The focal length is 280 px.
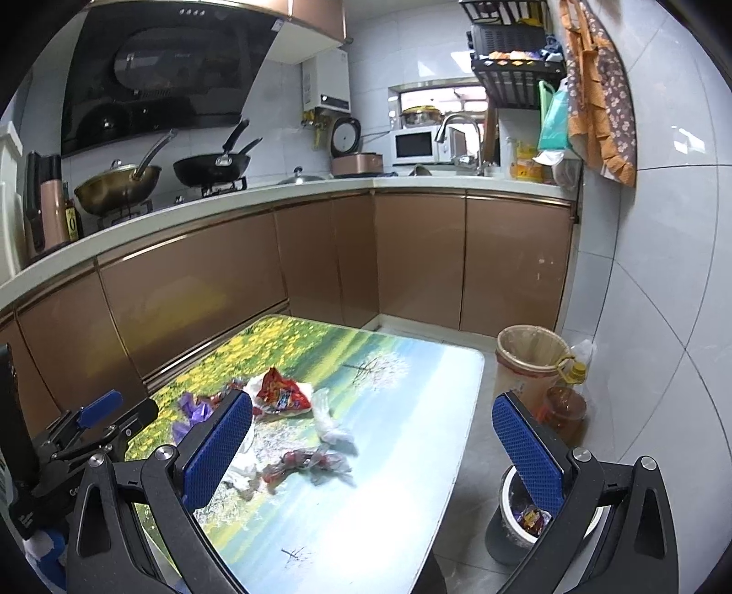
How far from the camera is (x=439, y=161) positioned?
1475 millimetres

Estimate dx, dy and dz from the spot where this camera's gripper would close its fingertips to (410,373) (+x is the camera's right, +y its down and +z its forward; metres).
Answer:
(0.067, 0.077, 0.374)

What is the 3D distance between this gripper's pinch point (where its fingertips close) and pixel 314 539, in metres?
0.25

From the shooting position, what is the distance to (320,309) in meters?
1.12

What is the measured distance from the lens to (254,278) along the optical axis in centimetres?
81.3

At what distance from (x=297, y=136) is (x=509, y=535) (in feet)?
6.39

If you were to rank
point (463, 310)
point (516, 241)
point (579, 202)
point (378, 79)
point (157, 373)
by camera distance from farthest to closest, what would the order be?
1. point (378, 79)
2. point (463, 310)
3. point (516, 241)
4. point (579, 202)
5. point (157, 373)

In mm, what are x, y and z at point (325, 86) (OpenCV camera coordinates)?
(-290, -1372, 1301)

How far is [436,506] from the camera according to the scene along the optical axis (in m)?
0.27

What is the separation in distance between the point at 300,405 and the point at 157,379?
483 millimetres

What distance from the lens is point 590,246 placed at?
2.346 feet

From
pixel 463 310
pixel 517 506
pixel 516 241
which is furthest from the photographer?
pixel 463 310

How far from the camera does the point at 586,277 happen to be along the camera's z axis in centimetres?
76.3

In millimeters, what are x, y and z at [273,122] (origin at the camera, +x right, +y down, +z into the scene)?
(-560, -1061, 1256)

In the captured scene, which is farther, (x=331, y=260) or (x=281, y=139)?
(x=281, y=139)

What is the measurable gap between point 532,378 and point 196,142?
5.387 ft

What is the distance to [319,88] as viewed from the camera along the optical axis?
1271 mm

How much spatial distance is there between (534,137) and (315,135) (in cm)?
132.5

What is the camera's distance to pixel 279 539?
230mm

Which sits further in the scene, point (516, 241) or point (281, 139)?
point (281, 139)

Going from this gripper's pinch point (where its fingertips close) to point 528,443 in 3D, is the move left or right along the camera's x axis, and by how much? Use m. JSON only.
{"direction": "right", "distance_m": 0.050}

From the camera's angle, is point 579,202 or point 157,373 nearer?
point 157,373

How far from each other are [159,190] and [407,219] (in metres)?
1.13

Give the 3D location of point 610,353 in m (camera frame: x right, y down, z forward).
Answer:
(0.703, 0.126, 0.608)

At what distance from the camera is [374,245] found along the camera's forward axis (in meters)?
1.36

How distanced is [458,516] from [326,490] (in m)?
0.54

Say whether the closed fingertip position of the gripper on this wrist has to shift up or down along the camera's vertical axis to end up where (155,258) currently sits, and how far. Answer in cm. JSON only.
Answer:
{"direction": "up", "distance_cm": 16.3}
